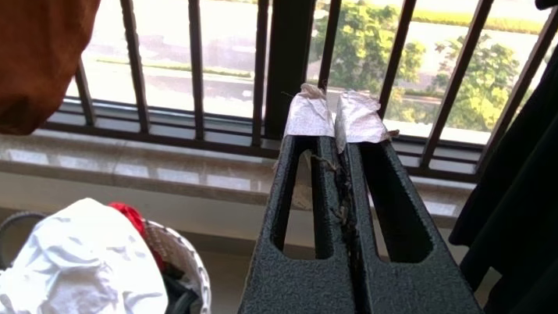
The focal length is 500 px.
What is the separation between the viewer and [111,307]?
25.17 inches

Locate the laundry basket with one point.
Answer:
[193, 279]

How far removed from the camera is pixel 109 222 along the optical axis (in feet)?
2.256

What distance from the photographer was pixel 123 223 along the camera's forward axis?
0.690 m

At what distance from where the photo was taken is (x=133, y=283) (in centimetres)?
65.1
